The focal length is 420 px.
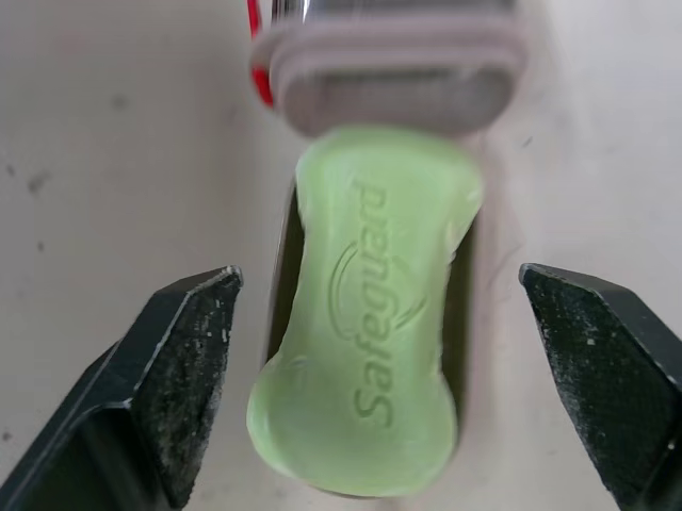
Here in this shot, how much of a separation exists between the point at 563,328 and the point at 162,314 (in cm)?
7.6

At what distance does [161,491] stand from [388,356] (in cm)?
5.3

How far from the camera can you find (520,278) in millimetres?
109

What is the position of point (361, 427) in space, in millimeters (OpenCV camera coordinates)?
(5, 38, 92)

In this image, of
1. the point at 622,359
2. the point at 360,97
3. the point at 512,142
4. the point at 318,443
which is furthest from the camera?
the point at 512,142

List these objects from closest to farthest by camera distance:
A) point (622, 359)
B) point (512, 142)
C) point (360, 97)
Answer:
point (622, 359) < point (360, 97) < point (512, 142)

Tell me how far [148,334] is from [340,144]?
0.07 metres

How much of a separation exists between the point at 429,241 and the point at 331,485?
0.06m

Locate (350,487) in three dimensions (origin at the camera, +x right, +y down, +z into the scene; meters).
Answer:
(0.002, 0.051, 0.091)

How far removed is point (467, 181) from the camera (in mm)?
111

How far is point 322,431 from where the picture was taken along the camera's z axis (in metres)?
0.09

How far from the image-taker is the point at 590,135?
15.0 centimetres

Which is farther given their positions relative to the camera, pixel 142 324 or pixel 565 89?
pixel 565 89

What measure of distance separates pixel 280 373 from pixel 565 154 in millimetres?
124

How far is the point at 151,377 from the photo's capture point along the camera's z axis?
60 millimetres

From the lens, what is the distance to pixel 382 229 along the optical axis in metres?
0.10

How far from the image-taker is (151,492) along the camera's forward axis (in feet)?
0.20

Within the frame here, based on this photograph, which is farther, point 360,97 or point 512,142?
point 512,142

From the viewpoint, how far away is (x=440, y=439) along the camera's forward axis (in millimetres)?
96

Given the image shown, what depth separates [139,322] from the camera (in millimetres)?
67

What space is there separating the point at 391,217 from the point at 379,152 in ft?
0.06

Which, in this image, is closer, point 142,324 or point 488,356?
point 142,324

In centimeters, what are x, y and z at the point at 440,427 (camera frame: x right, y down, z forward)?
(2.3, 4.0, 9.7)
